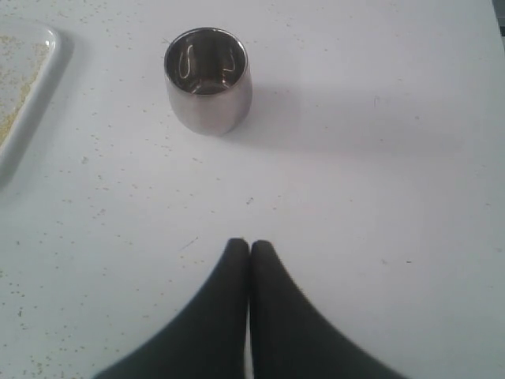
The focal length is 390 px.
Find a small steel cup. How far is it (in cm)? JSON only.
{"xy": [207, 74], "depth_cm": 36.1}
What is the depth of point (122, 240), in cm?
33.2
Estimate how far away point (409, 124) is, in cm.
37.3
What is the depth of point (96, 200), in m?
0.347
